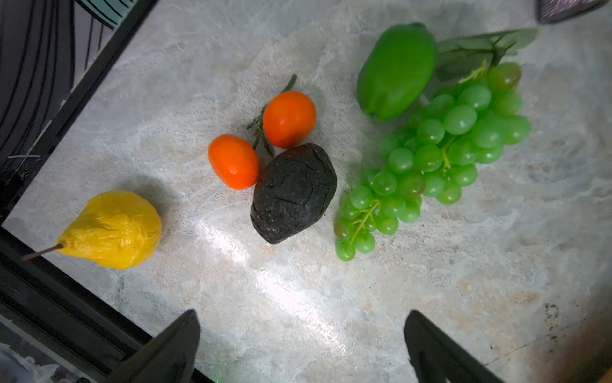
<question>Suppose another picture is butted against this photo's right edge. Is the wrinkled yellow fruit at pixel (112, 228) nearer that shared border than the opposite edge?</question>
<answer>No.</answer>
<question>Setting something down next to the avocado but not between the wrinkled yellow fruit at pixel (112, 228) and the avocado, which side of the avocado should it go, left or right?</question>
<answer>Right.</answer>
<question>For an observer opposite the camera and looking at it, does the green fruit at pixel (397, 69) appear to the left of the avocado?</question>
<answer>Yes.</answer>
<question>If the gripper moved right, as seen from its wrist camera, would that carry it toward the green fruit at pixel (397, 69)?</question>
<answer>Yes.</answer>
